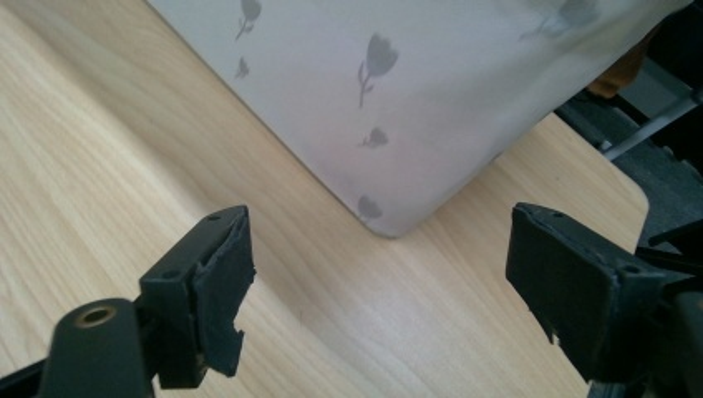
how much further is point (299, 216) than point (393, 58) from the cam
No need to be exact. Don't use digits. Eight centimetres
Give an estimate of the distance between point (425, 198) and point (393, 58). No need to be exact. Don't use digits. Eight centimetres
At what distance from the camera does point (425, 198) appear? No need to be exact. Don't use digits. Twenty-one centimetres
